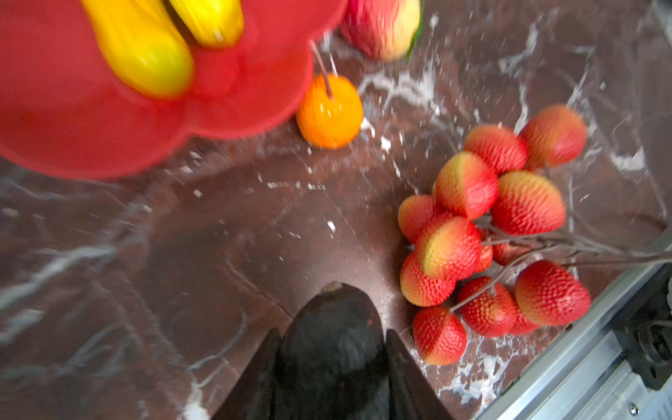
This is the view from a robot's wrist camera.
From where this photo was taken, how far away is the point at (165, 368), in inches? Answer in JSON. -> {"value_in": 5.7}
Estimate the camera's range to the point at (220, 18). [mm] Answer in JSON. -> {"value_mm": 145}
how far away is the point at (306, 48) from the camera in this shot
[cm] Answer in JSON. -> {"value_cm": 14.3}
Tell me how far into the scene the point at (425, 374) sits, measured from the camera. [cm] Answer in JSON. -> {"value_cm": 18.5}
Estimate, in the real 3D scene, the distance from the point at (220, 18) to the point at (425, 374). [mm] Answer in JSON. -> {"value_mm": 274}
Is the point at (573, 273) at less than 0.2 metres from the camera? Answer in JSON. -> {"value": false}
